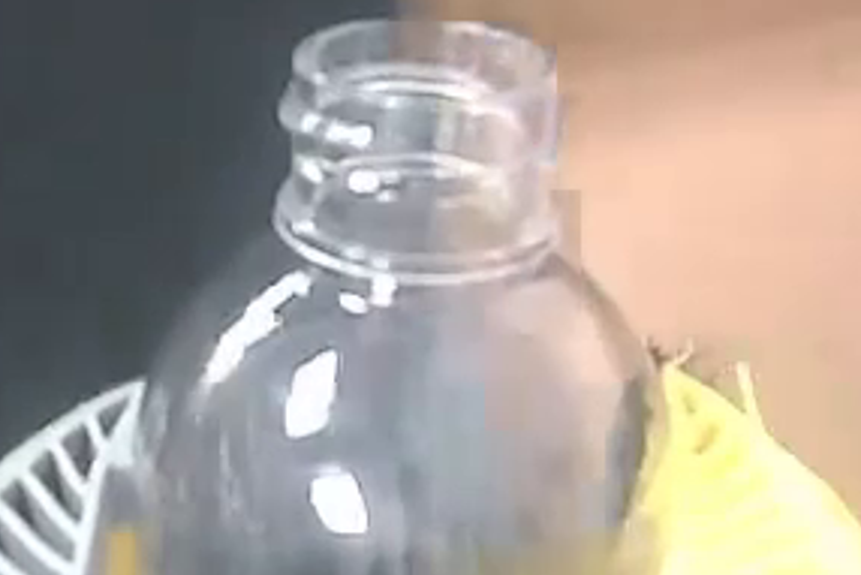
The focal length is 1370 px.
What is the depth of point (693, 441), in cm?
11.7
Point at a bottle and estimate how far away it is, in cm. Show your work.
Position in the image: (398, 432)
Opposite edges: (139, 490), (636, 490)
Apparent size = 636 - 139 = 497 px
Actual size: about 3.8 cm
Depth = focal length * actual size / apparent size = 1370 * 3.8 / 497 = 10.5 cm
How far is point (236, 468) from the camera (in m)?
0.10
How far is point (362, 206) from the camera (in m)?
0.10
